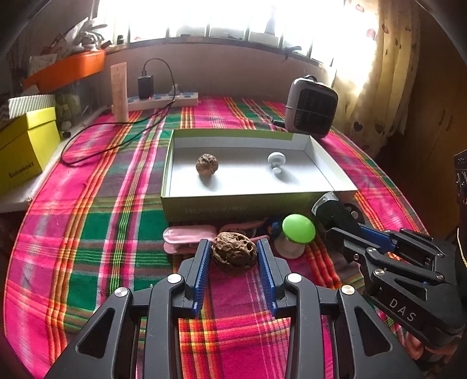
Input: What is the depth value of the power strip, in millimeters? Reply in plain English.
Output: Roughly 411 millimetres from the viewpoint.
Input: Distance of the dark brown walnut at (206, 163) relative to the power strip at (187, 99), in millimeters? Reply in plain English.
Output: ~309 millimetres
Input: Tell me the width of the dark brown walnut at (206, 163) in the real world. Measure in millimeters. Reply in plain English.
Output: The dark brown walnut at (206, 163): about 28 millimetres.
